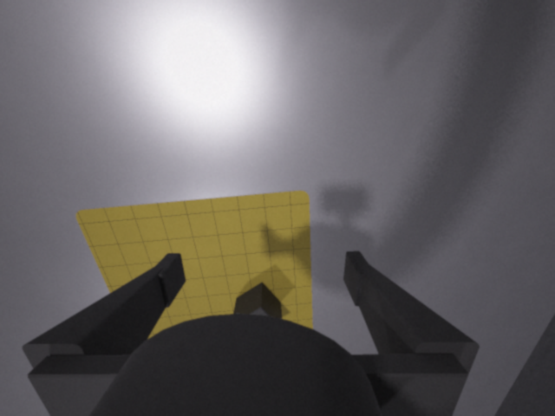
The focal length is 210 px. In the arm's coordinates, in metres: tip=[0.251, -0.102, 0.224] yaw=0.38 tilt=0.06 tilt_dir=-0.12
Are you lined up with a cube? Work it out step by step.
Cube: pixel (258, 302)
Where the gripper would land: (265, 190)
Error right in the image ~ -0.014 m
Error up in the image ~ -0.147 m
Image right, in the arm's axes = (cos(yaw), sin(yaw)) = (cos(0.38), sin(0.38)) = (0.929, 0.371)
Image up, in the arm's axes = (-sin(yaw), cos(yaw)) = (-0.371, 0.929)
Move = error right * image right + error up * image up = -0.014 * (0.929, 0.371) + (-0.147) * (-0.371, 0.929) = (0.042, -0.142) m
New position = tip + move = (0.251, -0.102) + (0.042, -0.142) = (0.293, -0.244) m
Distance to move = sqrt(0.042**2 + (-0.142)**2) = 0.148 m
Lined up (within 0.02 m)? 0.148 >= 0.02, so no
